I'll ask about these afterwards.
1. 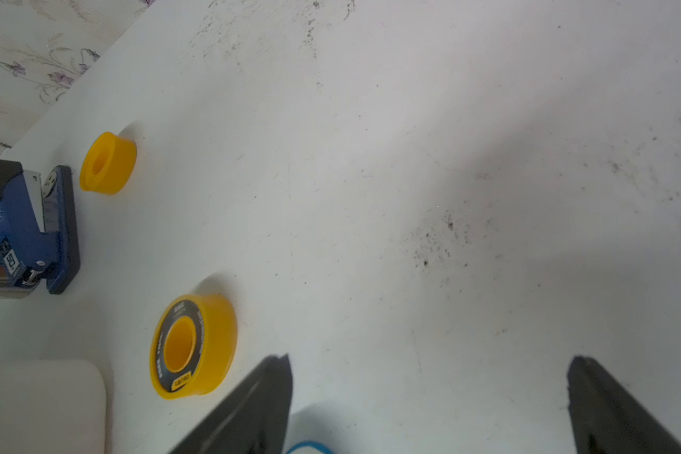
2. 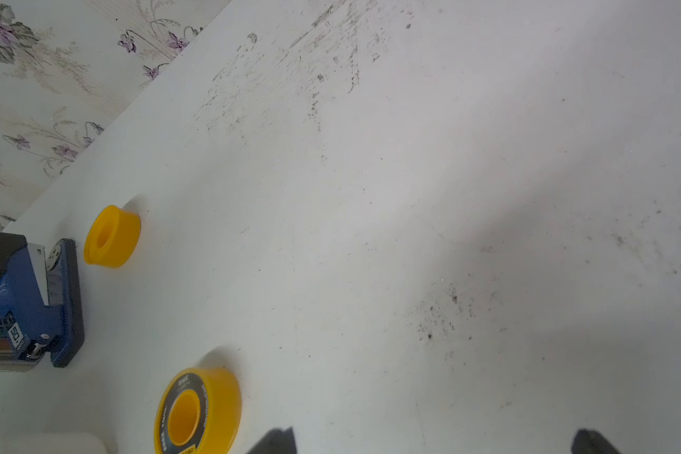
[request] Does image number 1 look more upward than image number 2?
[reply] no
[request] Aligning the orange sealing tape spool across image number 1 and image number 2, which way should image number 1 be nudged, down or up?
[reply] down
